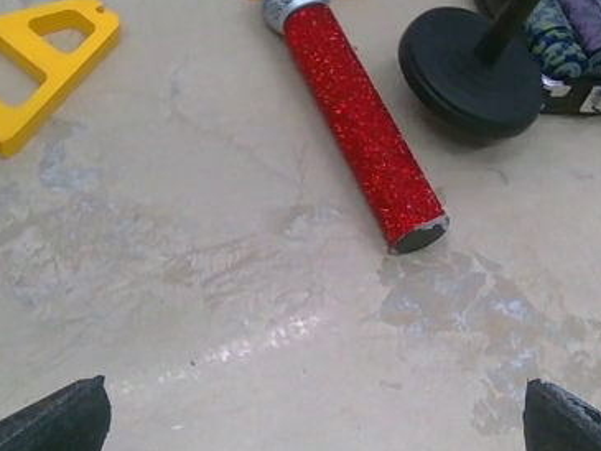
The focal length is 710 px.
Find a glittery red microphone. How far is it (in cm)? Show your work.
Location: (387, 173)
Opposite edges: (326, 118), (376, 92)
Span in the image = √((376 - 326)² + (118 - 92)²) = 56 px
Actual span ≈ 3.7 cm
Depth = focal length × actual span / span in the image = 710 × 3.7 / 56 = 46.9 cm
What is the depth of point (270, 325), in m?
0.402
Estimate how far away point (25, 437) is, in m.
0.110
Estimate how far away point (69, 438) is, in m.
0.126
